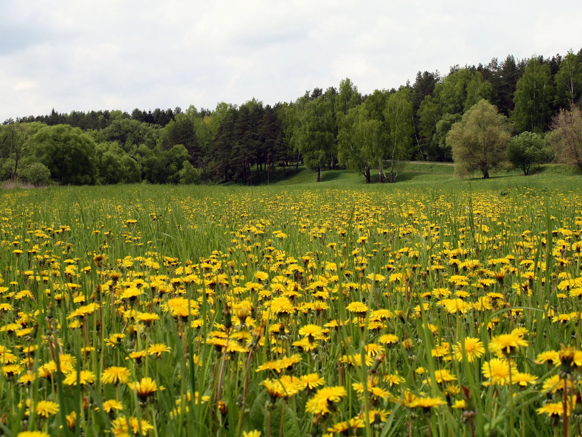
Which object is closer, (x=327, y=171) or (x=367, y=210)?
(x=367, y=210)

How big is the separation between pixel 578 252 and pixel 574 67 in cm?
7848

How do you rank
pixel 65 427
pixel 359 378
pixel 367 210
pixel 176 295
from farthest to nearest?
pixel 367 210 > pixel 176 295 > pixel 359 378 > pixel 65 427

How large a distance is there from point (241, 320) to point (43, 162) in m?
53.2

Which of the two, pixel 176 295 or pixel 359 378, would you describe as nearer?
pixel 359 378

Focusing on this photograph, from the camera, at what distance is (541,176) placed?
109ft

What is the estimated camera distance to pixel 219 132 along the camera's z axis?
220ft

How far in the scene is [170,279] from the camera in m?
2.29

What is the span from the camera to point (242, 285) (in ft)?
7.44

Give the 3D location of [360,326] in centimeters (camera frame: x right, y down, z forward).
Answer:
(28, 42, 155)

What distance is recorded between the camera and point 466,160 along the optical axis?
39718 mm

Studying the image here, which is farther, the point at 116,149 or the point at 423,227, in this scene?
the point at 116,149

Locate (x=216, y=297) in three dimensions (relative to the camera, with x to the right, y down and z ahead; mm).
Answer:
(-371, 393, 1983)

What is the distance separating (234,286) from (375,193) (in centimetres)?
1063

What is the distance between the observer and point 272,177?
6918cm

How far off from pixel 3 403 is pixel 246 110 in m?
66.1

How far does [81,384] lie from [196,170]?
67301 mm

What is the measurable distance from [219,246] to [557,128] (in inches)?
1709

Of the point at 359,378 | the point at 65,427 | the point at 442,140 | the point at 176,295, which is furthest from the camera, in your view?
the point at 442,140

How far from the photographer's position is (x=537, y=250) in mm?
1596

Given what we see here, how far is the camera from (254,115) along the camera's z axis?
66266 mm

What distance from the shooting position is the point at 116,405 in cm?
100

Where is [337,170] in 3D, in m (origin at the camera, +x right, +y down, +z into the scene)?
(8.12, -8.39, 68.23)
